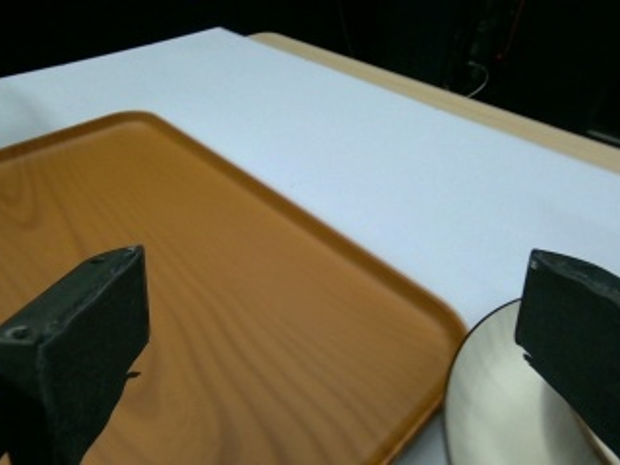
(1) What's the depth of the spot at pixel (24, 186) in this frame? (in millimeters) Return JSON.
Solution: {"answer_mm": 324}
(2) So which is further, the spot at pixel (279, 84) or the spot at pixel (405, 55)? Return JSON.
Solution: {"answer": "spot at pixel (405, 55)"}
(3) Which one is more in the foreground, the spot at pixel (37, 186) or the spot at pixel (305, 341)? Return JSON.
Solution: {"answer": "spot at pixel (305, 341)"}
(4) Taking 600 millimetres as the threshold, is the spot at pixel (169, 258) beyond it from the camera? Return JSON.
Solution: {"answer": false}
(5) The spot at pixel (37, 186) to the spot at pixel (268, 161), how far? (in millimeters) Return JSON.
Solution: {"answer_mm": 187}
(6) Camera-to-spot at pixel (268, 161) range? (in millimeters) Return JSON.
Solution: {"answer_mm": 363}
